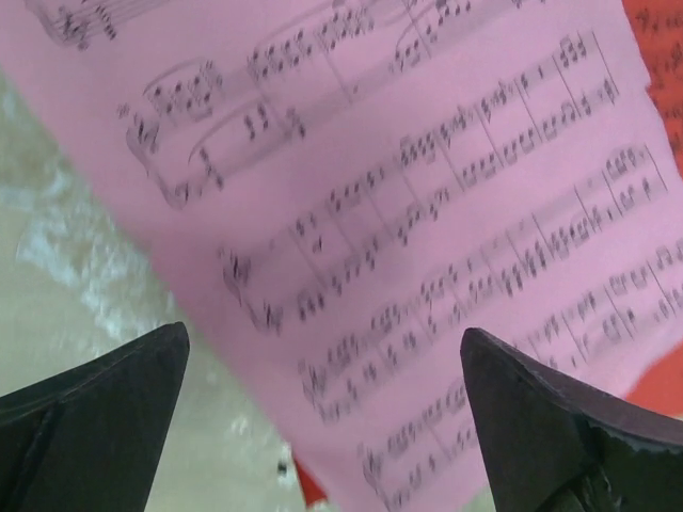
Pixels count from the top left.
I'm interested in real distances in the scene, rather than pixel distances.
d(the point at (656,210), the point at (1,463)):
243 millimeters
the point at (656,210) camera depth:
206 millimeters
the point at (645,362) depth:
219 millimeters
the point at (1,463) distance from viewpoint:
67 millimeters
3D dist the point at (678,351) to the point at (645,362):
19 millimeters
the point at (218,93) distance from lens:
170 millimeters
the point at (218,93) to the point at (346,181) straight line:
58 millimeters
